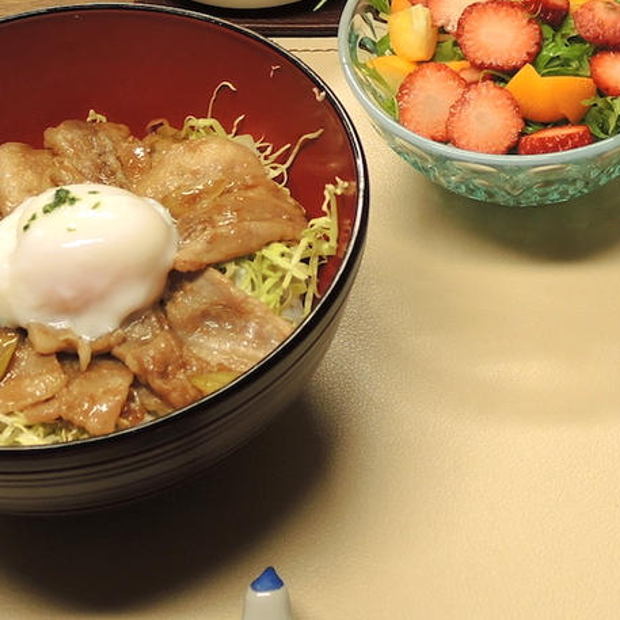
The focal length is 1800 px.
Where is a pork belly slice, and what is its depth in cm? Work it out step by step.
Location: (219, 200)
Opposite edges: (151, 164), (295, 240)
Size in the image = sqrt((295 - 151)^2 + (240 - 164)^2) = 163 px
True size ≈ 5.5 cm
Depth = focal length * true size / size in the image = 1800 * 5.5 / 163 = 60.7 cm
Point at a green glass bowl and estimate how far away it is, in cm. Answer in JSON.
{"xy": [541, 166], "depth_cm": 60.7}
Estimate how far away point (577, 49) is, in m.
0.637
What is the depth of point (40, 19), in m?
0.621
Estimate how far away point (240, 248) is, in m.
0.586
